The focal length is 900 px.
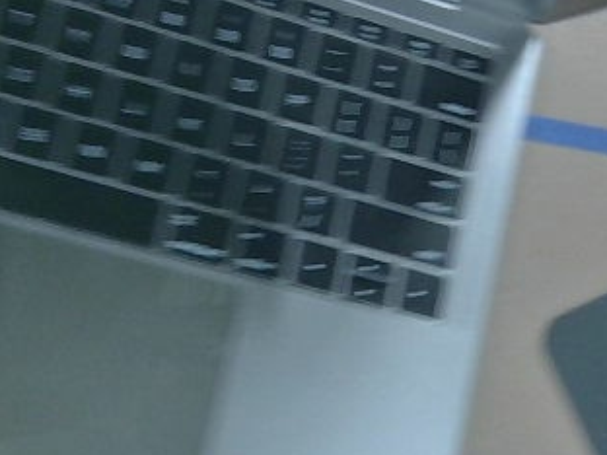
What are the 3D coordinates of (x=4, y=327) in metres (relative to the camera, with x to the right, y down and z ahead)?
(-0.098, 0.033, 0.306)

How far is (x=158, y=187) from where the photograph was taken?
317mm

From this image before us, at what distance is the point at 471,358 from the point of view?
1.065 feet

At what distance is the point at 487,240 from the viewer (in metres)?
0.329

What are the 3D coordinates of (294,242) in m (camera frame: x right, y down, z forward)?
(-0.003, 0.005, 0.320)

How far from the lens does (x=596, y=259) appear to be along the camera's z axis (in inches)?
13.41

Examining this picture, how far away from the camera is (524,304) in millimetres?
335

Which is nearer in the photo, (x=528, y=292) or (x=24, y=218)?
(x=24, y=218)

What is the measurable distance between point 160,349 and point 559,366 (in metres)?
0.147

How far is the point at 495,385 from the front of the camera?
1.085 ft

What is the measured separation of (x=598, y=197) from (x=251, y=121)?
13.6 cm

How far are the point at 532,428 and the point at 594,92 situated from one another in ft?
0.435

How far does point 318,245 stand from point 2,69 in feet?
0.402

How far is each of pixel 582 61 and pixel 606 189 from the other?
52 mm

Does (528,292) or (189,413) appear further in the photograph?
(528,292)

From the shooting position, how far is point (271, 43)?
0.327 meters

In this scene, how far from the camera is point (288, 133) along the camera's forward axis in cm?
32.4

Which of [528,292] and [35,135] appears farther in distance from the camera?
[528,292]

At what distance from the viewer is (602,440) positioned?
1.093 feet

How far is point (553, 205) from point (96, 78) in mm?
174

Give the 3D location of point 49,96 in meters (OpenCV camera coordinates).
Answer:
(-0.086, -0.045, 0.315)
